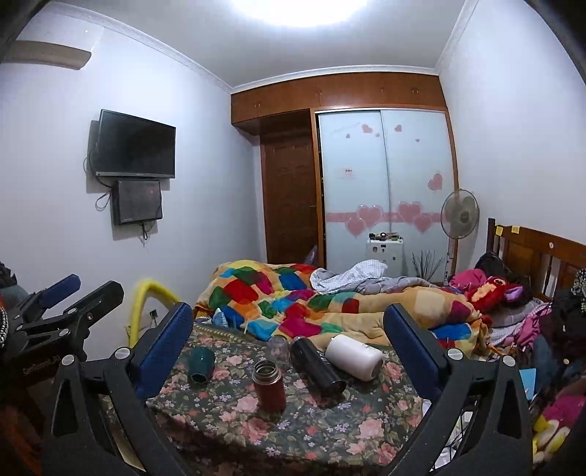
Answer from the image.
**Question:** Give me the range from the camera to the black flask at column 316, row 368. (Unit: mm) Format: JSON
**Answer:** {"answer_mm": 455}

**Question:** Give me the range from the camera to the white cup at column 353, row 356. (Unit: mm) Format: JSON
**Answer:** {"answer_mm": 460}

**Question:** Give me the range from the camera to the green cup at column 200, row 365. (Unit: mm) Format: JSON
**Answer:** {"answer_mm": 483}

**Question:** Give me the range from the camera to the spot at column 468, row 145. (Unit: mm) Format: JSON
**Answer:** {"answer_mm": 1441}

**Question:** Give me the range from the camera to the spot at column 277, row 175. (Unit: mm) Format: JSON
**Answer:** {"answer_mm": 3119}

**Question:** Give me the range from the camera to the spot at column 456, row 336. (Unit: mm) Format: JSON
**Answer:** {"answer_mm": 587}

